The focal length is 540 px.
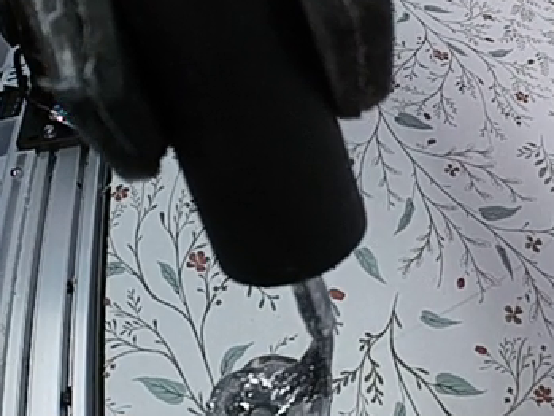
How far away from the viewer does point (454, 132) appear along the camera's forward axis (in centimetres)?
43.2

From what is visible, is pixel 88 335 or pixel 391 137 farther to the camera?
pixel 391 137

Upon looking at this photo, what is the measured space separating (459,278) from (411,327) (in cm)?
5.1

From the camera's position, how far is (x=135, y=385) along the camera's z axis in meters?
0.31

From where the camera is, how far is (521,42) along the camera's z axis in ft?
1.69

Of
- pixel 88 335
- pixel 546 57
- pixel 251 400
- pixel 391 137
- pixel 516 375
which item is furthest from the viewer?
pixel 546 57

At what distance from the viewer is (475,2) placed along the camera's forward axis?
1.859ft

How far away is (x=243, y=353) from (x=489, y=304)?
163 mm

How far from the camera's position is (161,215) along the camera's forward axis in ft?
1.28

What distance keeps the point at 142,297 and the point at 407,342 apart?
0.17m

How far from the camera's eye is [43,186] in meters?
0.41

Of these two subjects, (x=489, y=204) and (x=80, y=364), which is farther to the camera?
(x=489, y=204)

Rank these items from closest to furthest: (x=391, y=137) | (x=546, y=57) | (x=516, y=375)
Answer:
(x=516, y=375)
(x=391, y=137)
(x=546, y=57)

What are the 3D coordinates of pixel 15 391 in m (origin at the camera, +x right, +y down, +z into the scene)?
(-0.168, 0.118, 0.306)

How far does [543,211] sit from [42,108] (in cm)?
43.5

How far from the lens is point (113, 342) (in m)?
0.33

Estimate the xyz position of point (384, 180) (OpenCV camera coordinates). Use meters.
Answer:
(0.081, -0.021, 0.403)

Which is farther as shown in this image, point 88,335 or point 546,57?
point 546,57

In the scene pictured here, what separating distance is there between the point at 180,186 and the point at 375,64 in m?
0.37

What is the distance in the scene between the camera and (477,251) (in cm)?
36.0

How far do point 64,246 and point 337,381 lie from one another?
0.22 metres

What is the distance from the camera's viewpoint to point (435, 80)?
0.48 metres

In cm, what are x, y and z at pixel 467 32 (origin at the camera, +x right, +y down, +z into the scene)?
(20.1, -18.4, 52.5)
